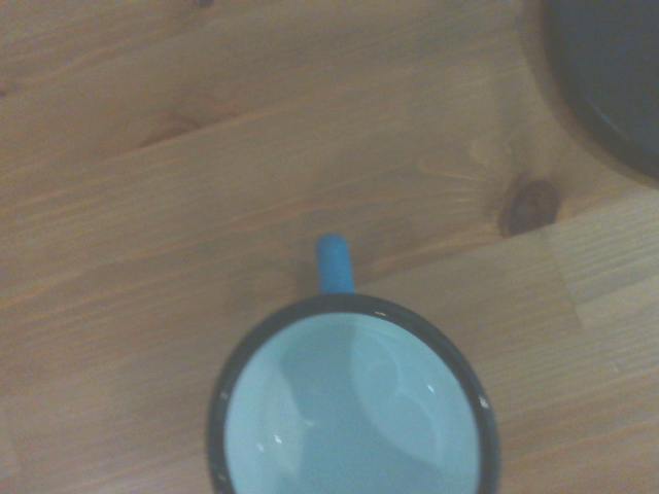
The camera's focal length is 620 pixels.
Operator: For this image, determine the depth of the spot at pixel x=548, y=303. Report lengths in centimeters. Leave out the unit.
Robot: 26.9
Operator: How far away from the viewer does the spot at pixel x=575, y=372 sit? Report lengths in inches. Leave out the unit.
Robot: 10.4
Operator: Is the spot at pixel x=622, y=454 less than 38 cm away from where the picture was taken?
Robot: yes
